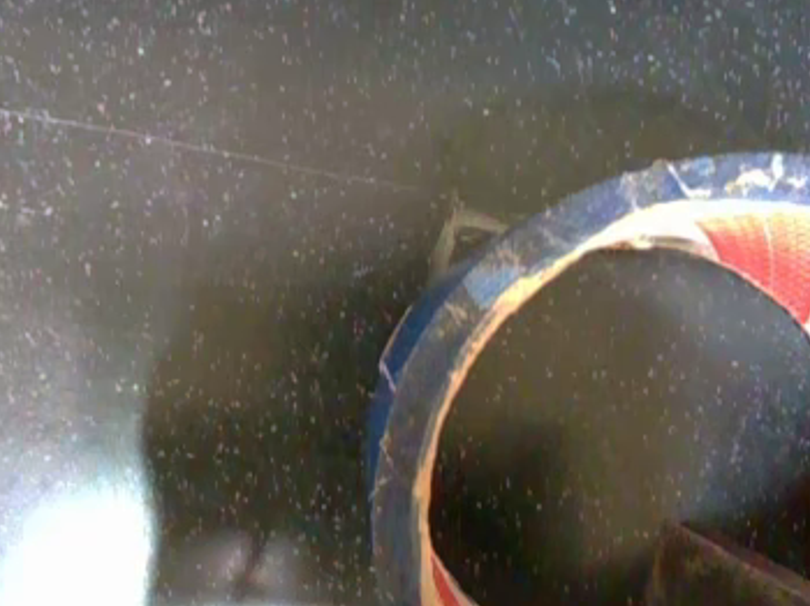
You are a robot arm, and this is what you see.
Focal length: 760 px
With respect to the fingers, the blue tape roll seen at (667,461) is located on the right.
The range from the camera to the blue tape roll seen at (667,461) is 13.3 centimeters.
